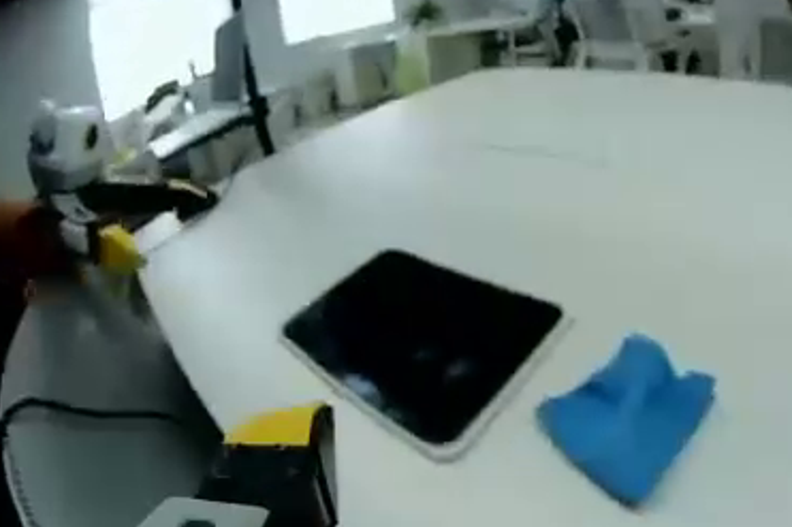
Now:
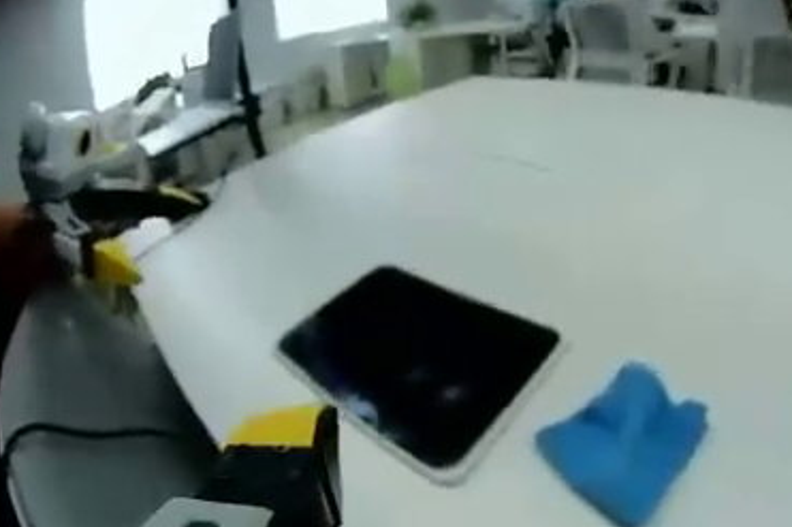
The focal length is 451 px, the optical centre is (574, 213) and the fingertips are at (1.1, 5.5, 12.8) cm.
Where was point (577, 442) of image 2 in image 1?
[577, 417]
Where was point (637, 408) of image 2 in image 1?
[639, 381]
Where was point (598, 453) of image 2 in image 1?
[599, 427]
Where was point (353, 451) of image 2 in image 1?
[351, 436]
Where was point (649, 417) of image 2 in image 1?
[651, 390]
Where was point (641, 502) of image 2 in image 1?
[643, 477]
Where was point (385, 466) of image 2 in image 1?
[384, 444]
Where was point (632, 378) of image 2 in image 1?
[635, 351]
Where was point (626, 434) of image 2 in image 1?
[627, 407]
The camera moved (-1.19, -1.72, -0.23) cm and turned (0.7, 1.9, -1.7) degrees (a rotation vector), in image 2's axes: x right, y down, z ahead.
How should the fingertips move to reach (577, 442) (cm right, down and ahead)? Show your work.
Same point in image 1: (577, 417)
Lens distortion: large, but it mostly cancels out here
With the camera's turn undone = (577, 417) rotated by (-0.7, -1.9, 1.7) degrees = (556, 424)
Parallax in x = 556 - 577 = -21 px
Pixels from centre = 556 - 574 = -18 px
Depth = (focal length × move right - pixels from centre × move ahead) / parallax = (451 × (-1.19) - (-18) × (-0.23)) / (-21) = (-536.69 - 4.14) / (-21) = -540.83 / (-21) = 25.8 cm
Right of the camera ≈ 0.2 cm
Down from the camera ≈ 14.5 cm
From the fingertips = (right, down, depth) - fingertips = (0.2, 14.5, 25.8) - (1.1, 5.5, 12.8) = (-0.9, 9.0, 13.0) cm
Between the fingers? no
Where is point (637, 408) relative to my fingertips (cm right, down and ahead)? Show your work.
Same point in image 1: (639, 381)
Lens distortion: too large to triangulate
Depth ≈ 27.5 cm
Right of the camera ≈ 4.1 cm
Down from the camera ≈ 12.8 cm
From the fingertips = (right, down, depth) - fingertips = (4.1, 12.8, 27.5) - (1.1, 5.5, 12.8) = (3.0, 7.3, 14.7) cm
Between the fingers? no
